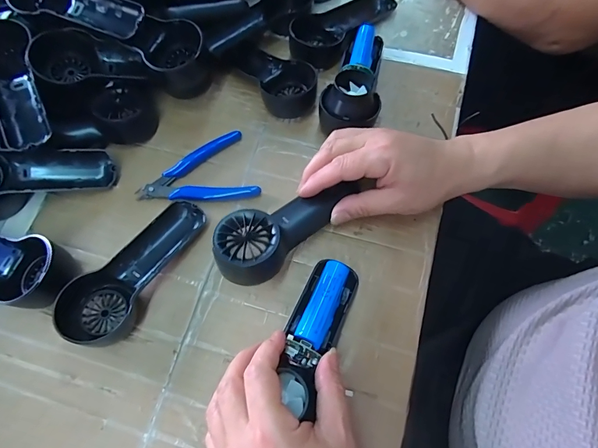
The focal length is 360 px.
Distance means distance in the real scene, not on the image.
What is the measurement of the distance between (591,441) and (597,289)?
115 millimetres

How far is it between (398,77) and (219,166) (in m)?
0.23

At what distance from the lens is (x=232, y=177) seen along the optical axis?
373mm

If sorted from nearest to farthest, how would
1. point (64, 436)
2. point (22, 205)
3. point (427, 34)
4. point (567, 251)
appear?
1. point (64, 436)
2. point (22, 205)
3. point (427, 34)
4. point (567, 251)

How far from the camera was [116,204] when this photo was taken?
0.36 m

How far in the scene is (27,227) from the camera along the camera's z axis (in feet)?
1.16

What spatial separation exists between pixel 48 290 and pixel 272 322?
20.0 cm

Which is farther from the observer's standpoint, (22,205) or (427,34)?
(427,34)

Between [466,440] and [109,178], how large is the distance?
41.4 centimetres

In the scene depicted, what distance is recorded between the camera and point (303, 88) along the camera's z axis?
398mm

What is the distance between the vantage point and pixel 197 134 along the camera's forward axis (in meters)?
0.39

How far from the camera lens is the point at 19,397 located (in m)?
0.30

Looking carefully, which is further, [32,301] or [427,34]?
[427,34]

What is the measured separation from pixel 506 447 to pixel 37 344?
39.3 centimetres

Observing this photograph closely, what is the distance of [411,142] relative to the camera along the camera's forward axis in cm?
30.2

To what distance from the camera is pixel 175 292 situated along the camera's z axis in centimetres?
32.9

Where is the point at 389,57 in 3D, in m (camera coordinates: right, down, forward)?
(0.108, -0.199, 0.431)

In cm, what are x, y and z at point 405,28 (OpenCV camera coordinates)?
(13.2, -24.3, 44.8)

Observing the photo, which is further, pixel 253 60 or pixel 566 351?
pixel 253 60

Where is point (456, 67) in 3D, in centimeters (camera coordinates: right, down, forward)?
(18.2, -18.3, 42.1)

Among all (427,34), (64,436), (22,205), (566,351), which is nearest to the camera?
(566,351)

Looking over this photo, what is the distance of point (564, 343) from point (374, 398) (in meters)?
0.14

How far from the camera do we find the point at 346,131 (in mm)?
333
